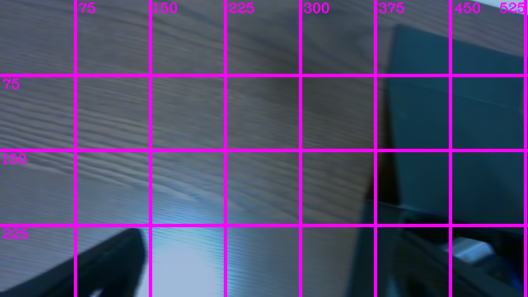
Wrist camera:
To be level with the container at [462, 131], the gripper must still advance 9 inches.
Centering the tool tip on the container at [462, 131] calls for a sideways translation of 10 inches to the right.
